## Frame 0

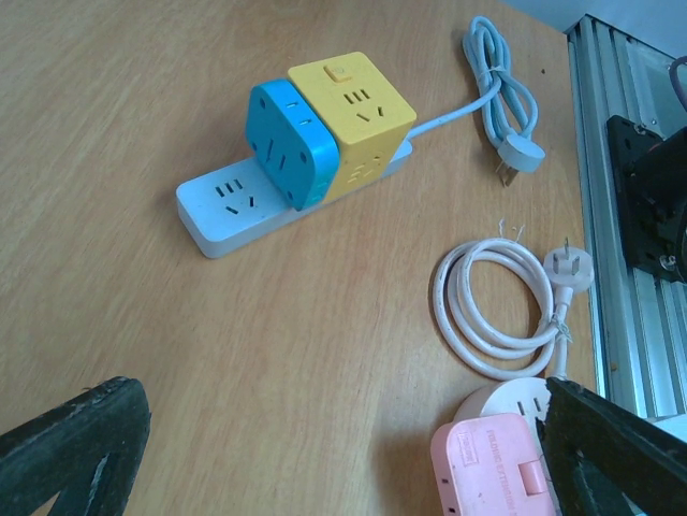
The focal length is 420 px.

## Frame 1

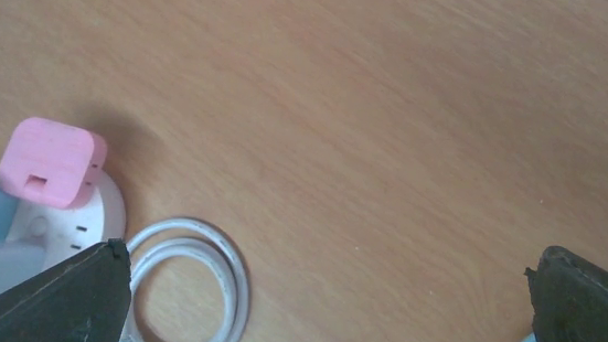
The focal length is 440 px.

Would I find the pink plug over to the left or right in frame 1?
Left
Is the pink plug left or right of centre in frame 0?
Right
